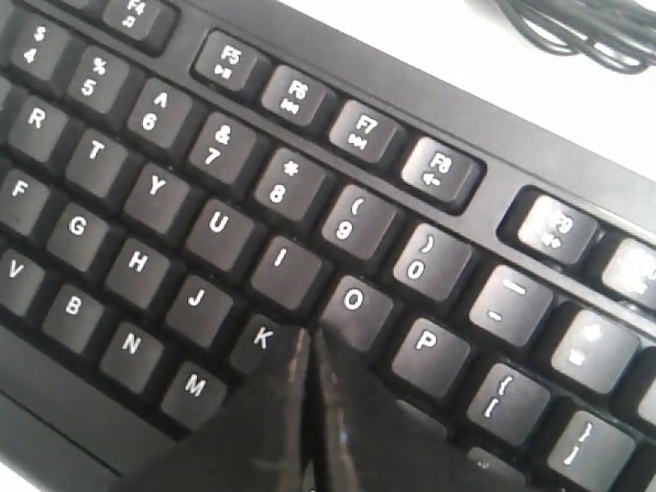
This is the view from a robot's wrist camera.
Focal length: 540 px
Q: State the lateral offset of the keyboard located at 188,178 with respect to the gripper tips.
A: 31 millimeters left
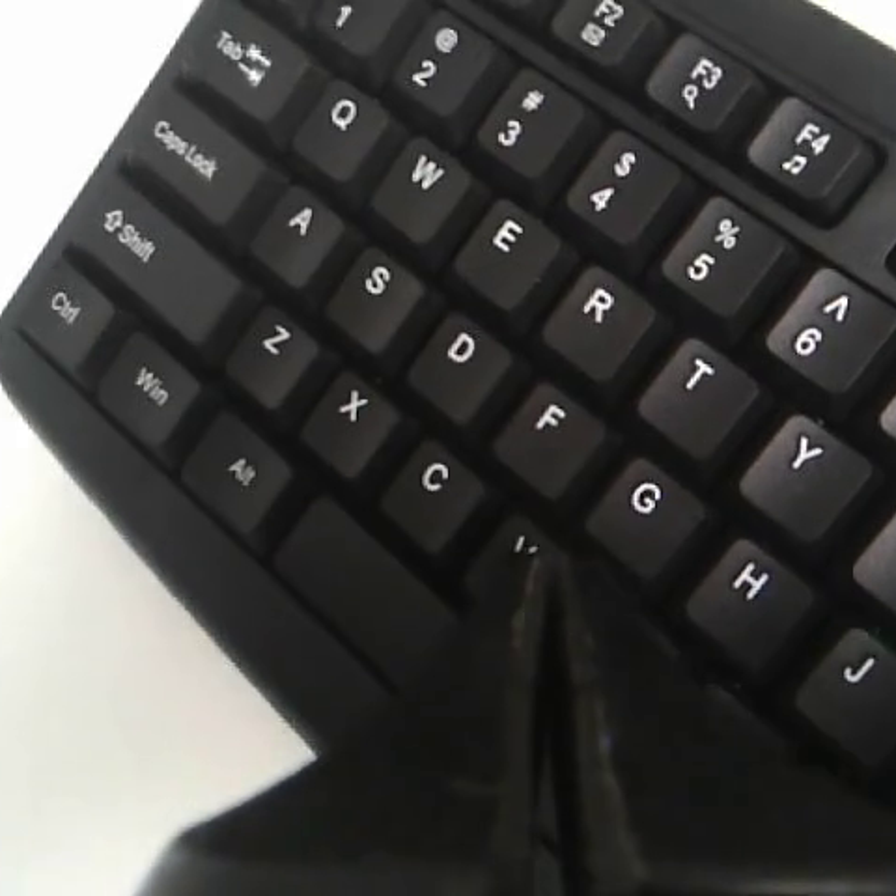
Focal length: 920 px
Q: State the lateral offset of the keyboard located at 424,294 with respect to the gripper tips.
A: 20 millimeters left
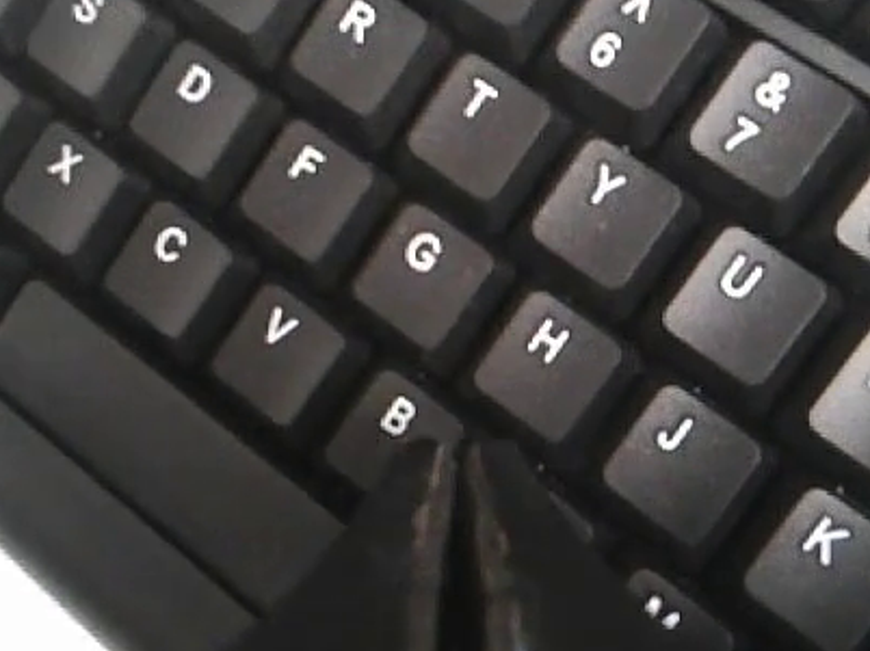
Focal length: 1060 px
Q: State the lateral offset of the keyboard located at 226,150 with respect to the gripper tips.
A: 30 millimeters left
